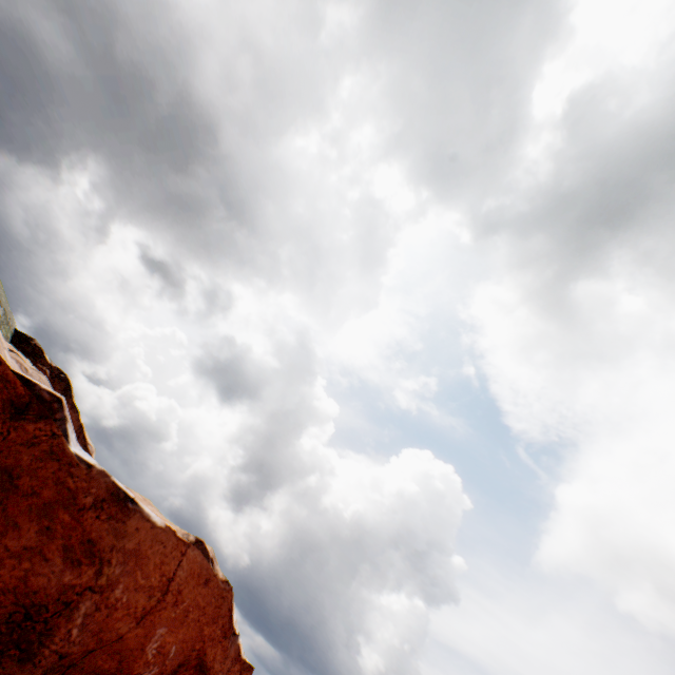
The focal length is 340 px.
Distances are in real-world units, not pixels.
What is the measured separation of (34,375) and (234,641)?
1927 cm

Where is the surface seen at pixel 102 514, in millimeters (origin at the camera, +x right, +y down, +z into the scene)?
(-8485, 6388, 12203)

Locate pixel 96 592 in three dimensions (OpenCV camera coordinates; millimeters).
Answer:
(-8731, 9227, 12227)

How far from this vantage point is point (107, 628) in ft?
41.7

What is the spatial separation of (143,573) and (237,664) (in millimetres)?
12276

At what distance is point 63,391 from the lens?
50.3m

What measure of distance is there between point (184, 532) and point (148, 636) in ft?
12.7

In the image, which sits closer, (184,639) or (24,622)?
(24,622)

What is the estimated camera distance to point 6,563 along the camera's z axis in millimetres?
11070

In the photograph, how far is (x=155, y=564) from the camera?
1373 cm

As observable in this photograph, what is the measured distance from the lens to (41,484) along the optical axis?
1170 cm

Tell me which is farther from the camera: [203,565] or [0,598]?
[203,565]

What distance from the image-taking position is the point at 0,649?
36.5ft

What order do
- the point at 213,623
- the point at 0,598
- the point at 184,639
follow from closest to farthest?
1. the point at 0,598
2. the point at 184,639
3. the point at 213,623

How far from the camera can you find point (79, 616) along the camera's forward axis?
39.2 feet

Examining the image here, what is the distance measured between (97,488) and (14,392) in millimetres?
4469

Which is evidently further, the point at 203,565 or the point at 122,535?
the point at 203,565

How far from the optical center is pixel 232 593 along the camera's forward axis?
700 inches

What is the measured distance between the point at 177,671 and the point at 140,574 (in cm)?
722

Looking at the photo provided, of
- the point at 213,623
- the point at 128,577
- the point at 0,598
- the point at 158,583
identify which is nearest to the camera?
the point at 0,598

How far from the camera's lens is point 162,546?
45.4 feet

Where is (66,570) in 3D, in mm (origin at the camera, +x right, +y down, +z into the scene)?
(-9306, 8000, 11609)

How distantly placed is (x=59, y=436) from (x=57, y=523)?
2.94 metres
